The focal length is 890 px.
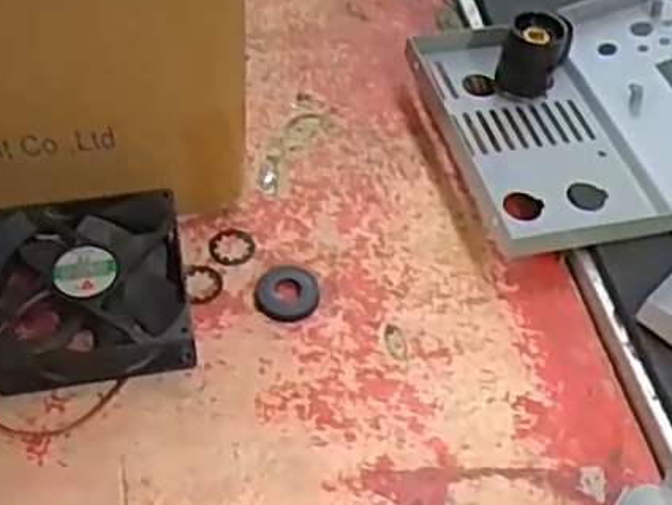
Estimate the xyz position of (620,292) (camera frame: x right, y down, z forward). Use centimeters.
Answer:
(13.6, 1.9, 43.3)

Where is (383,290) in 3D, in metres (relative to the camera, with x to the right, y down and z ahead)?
(0.023, 0.019, 0.442)

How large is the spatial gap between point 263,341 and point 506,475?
126mm

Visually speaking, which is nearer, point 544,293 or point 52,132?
point 52,132

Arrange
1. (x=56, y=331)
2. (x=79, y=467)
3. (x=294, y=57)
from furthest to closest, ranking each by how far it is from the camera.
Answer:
(x=294, y=57)
(x=56, y=331)
(x=79, y=467)

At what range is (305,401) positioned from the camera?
0.401m

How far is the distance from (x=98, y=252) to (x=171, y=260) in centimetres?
3.7

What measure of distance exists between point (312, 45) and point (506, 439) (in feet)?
0.935

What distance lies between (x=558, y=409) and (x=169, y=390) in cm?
17.7

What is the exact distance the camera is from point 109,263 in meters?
0.410

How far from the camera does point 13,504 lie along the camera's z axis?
1.173 ft

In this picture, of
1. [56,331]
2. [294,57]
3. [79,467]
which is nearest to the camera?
[79,467]

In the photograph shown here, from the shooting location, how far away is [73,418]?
383 mm

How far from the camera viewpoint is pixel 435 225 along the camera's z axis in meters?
0.472

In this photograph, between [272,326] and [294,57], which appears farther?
[294,57]

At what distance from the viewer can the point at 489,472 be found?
38.5 centimetres

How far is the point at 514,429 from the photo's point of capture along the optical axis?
15.72 inches

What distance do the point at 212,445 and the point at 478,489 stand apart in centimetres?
11.6

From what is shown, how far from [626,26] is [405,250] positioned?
207 millimetres

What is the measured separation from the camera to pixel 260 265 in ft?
1.460

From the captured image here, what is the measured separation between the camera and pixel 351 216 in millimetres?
473

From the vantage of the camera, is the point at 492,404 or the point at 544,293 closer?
the point at 492,404

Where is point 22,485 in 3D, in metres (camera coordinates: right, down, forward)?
(-0.131, 0.097, 0.362)
